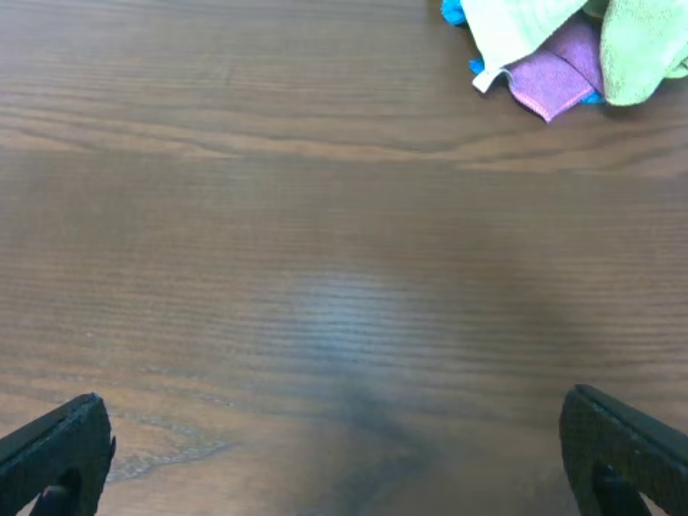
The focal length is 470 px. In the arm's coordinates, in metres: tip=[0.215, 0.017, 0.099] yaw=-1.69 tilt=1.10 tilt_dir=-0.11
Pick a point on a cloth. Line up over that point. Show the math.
Cloth: at (667, 36)
Going straight down, the gripper lands: below the picture
Gap right in the picture ~ 0.207 m
Gap up in the picture ~ 0.252 m
Picture right, in the arm's axes = (cos(yaw), sin(yaw)) = (cos(-1.69), sin(-1.69)) = (-0.119, -0.993)
Picture up, in the arm's axes = (-sin(yaw), cos(yaw)) = (0.993, -0.119)
Move = gap right * picture right + gap up * picture up = 0.207 * (-0.119, -0.993) + 0.252 * (0.993, -0.119) = (0.226, -0.236) m
New position = tip + move = (0.215, 0.017) + (0.226, -0.236) = (0.441, -0.219) m
Length of the move = sqrt(0.226**2 + (-0.236)**2) = 0.327 m
Lined up to begin with (within 0.02 m)? 0.327 >= 0.02, so no
